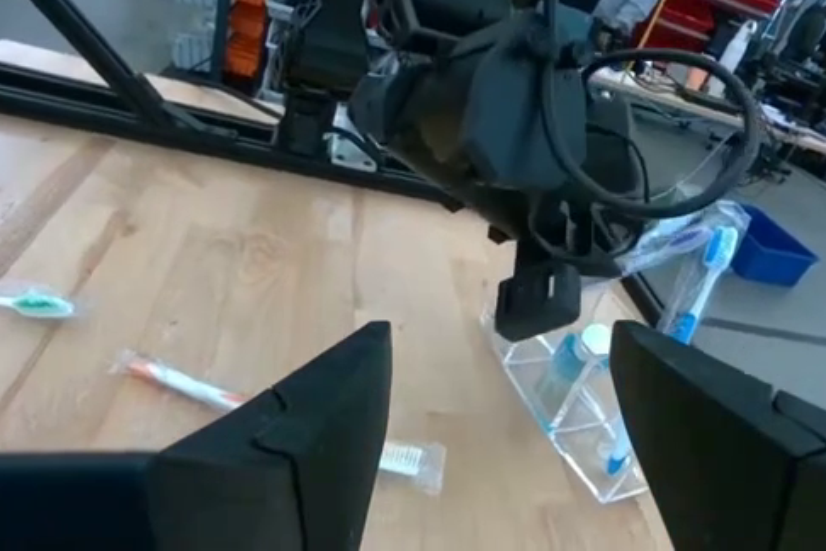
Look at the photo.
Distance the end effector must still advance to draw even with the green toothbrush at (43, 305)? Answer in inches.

8.0 inches

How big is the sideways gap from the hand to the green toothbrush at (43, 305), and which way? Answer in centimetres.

Left: 25.9 centimetres

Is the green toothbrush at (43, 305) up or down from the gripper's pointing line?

Down

